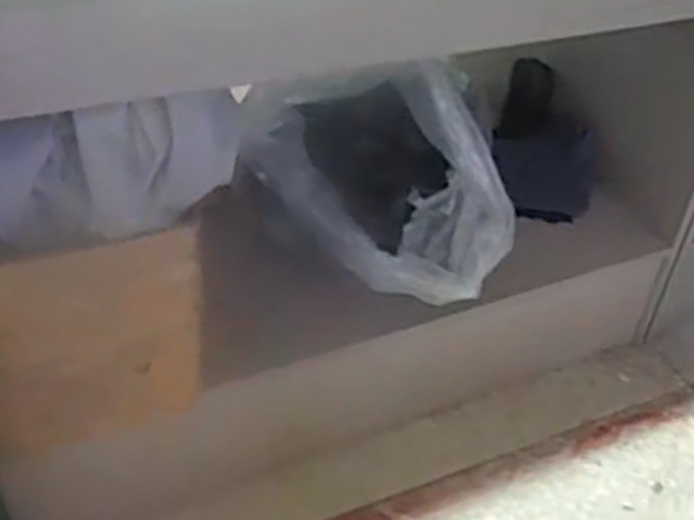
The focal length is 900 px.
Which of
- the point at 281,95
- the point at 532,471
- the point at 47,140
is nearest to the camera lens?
the point at 47,140

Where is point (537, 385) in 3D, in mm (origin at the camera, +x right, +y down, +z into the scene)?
(321, 212, 1515)

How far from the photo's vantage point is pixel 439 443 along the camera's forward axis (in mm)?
1391

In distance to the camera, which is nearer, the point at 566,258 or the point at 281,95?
the point at 281,95

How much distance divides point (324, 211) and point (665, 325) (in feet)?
2.623

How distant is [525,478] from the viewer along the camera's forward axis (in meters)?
1.380

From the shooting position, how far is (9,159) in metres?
0.889

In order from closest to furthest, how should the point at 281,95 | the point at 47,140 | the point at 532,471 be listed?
the point at 47,140 → the point at 281,95 → the point at 532,471

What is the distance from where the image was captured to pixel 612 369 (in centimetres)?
155.6

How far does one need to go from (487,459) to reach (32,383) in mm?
731

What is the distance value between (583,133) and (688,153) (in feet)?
0.670

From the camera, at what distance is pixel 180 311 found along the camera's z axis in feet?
3.331

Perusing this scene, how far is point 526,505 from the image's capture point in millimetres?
1337

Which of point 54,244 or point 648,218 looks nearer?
point 54,244

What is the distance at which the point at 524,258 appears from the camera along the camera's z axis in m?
1.503

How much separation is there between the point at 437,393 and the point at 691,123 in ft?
1.918

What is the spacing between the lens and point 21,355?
0.951 m

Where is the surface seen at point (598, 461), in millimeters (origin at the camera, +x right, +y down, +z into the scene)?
(398, 319, 1421)

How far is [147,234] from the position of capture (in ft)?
3.002

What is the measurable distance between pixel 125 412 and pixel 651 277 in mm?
944

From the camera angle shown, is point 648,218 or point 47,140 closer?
point 47,140

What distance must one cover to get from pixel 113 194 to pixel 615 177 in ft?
3.111

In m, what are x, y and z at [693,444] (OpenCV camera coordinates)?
(0.568, 0.302, 1.472)
